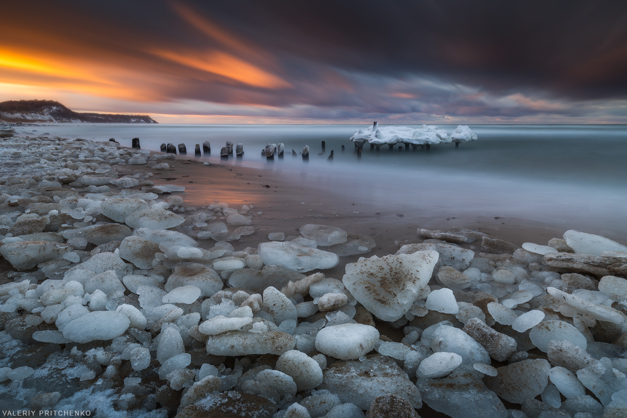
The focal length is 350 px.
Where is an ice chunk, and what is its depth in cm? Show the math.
Pixel: (389, 282)
Endpoints: (350, 292), (434, 265)
Size in pixels = sqrt((434 - 350)^2 + (292 - 265)^2) = 88 px
Real size: about 46.4 cm
Distance from the camera = focal length * real size / size in pixels = 350 * 46.4 / 88 = 184.5 cm
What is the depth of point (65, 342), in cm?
142.7
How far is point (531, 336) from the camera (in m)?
1.552
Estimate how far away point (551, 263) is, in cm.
220.5
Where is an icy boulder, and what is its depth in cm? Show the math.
Pixel: (370, 381)
Endpoints: (325, 377), (416, 388)
Size in pixels = sqrt((416 - 325)^2 + (388 - 377)^2) = 92 px
Real size: about 35.0 cm
Distance from the camera = focal length * real size / size in pixels = 350 * 35.0 / 92 = 133.2 cm
